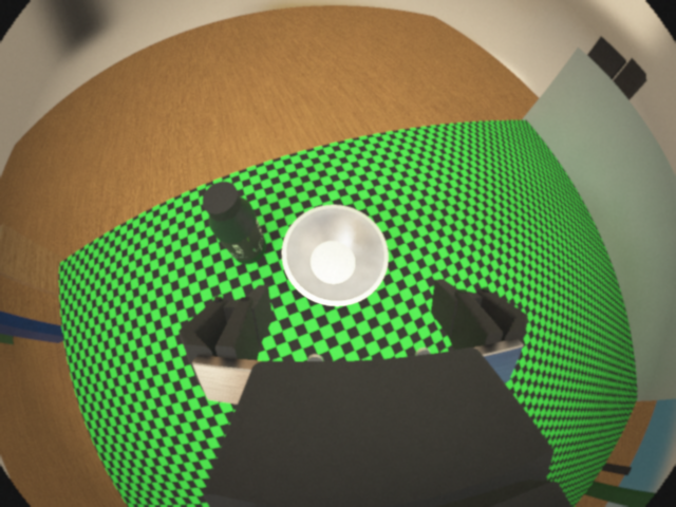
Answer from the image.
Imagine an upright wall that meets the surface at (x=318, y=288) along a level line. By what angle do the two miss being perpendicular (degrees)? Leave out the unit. 50
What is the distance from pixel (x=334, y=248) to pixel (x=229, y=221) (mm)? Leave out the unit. 127
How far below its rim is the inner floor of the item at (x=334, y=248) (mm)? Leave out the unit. 32
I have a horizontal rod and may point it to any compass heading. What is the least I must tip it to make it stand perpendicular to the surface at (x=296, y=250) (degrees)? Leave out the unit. 38
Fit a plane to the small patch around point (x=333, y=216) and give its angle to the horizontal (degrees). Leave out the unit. 59
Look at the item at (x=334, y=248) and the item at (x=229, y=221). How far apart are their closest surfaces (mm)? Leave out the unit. 25
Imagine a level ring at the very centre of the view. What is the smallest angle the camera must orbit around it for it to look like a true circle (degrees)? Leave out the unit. 21
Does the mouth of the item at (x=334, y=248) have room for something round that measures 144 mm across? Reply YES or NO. NO
